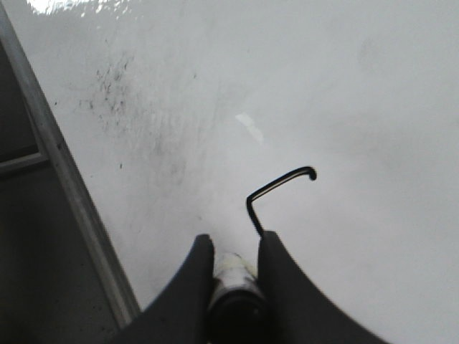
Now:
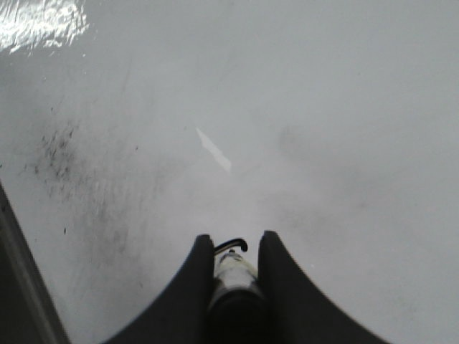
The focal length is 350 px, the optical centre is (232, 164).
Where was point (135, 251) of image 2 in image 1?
[193, 185]
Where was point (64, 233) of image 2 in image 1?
[120, 169]
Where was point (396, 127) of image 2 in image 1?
out of view
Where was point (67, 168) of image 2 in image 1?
[122, 102]
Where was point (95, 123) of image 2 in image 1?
[150, 53]
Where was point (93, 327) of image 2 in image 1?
[150, 262]
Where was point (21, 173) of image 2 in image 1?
[76, 109]
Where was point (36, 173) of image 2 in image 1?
[91, 108]
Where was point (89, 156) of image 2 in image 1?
[144, 88]
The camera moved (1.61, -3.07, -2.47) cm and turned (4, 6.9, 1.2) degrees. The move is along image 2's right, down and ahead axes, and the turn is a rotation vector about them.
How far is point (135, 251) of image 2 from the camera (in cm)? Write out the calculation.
Match in image 1: (193, 185)
Lens distortion: small
Without the rotation = (193, 185) rotated by (-4, -6.9, -1.2) degrees = (150, 212)
Parallax in y = 212 - 251 = -39 px
Pixels from centre = 212 - 164 = 48 px
Depth = (focal length * move down - pixels from centre * move ahead) / parallax = (350 * (-3.07) - 48 * (-2.47)) / (-39) = (-1074.5 - (-118.56)) / (-39) = -955.94 / (-39) = 24.5 cm
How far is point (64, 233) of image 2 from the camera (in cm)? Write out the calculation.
Match in image 1: (120, 169)
Lens distortion: small
Without the rotation = (120, 169) rotated by (-4, -6.9, -1.2) degrees = (71, 197)
Parallax in y = 197 - 233 = -36 px
Pixels from centre = 197 - 164 = 33 px
Depth = (focal length * move down - pixels from centre * move ahead) / parallax = (350 * (-3.07) - 33 * (-2.47)) / (-36) = (-1074.5 - (-81.51)) / (-36) = -992.99 / (-36) = 27.6 cm
